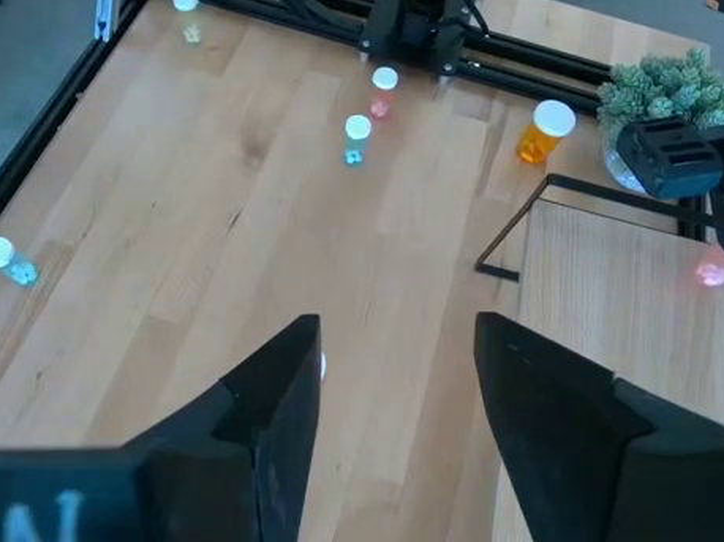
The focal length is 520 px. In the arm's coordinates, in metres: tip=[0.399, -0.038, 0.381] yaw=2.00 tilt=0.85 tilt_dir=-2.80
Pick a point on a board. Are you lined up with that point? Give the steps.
Board: at (637, 289)
Where the gripper would land, going straight down: (320, 482)
Gap right in the picture ~ 0.231 m
Gap up in the picture ~ 0.124 m
Picture right, in the arm's axes = (cos(yaw), sin(yaw)) = (cos(2.00), sin(2.00)) = (-0.416, 0.909)
Picture up, in the arm's axes = (-sin(yaw), cos(yaw)) = (-0.909, -0.416)
Move = gap right * picture right + gap up * picture up = 0.231 * (-0.416, 0.909) + 0.124 * (-0.909, -0.416) = (-0.209, 0.158) m
Target = tip + move = (0.399, -0.038) + (-0.209, 0.158) = (0.190, 0.120) m
Length of the move = sqrt((-0.209)**2 + 0.158**2) = 0.262 m
Lined up (within 0.02 m)? 0.262 >= 0.02, so no
